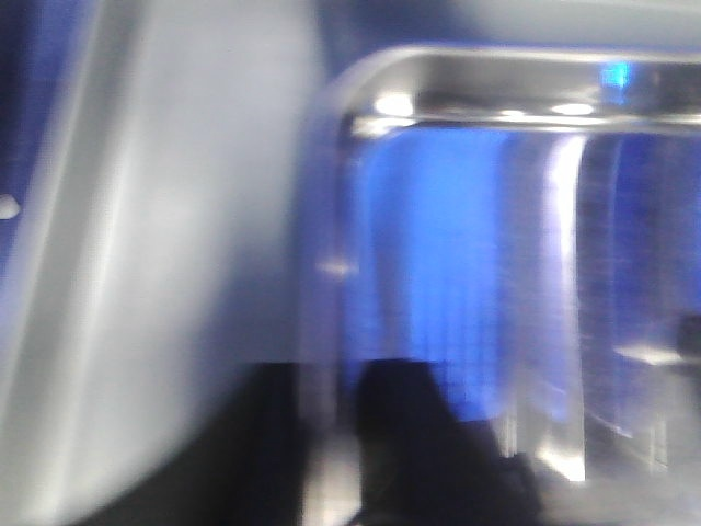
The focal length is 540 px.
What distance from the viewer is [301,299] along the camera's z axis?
0.18 metres

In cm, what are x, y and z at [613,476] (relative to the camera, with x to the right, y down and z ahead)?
(9.5, 8.1, 18.7)

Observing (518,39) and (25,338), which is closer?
(25,338)

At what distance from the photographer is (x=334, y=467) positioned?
4.07 inches

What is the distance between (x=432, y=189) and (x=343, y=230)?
0.03 metres

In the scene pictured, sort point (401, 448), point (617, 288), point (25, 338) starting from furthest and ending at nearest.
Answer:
1. point (617, 288)
2. point (25, 338)
3. point (401, 448)

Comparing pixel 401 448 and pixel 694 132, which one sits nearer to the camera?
pixel 401 448

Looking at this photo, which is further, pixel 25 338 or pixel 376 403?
pixel 25 338

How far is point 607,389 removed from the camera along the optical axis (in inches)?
7.30

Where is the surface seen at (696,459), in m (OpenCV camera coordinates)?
(0.120, 0.073, 0.181)

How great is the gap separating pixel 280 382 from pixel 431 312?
93 mm

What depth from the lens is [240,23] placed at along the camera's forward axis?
18.3cm

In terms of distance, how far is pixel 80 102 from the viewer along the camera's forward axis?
160mm

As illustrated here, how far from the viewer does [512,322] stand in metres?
0.18

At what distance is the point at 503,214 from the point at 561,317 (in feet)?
0.13

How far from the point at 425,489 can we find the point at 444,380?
0.12 meters

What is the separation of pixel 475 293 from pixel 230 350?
0.275 feet

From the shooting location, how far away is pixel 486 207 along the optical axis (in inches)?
7.37

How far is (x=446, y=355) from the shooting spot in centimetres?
18.3

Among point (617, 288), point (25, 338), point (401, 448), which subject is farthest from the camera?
point (617, 288)

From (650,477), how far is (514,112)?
133mm

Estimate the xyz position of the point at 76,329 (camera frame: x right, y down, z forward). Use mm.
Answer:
(-78, 26, 162)

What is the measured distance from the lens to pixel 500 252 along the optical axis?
0.605 ft
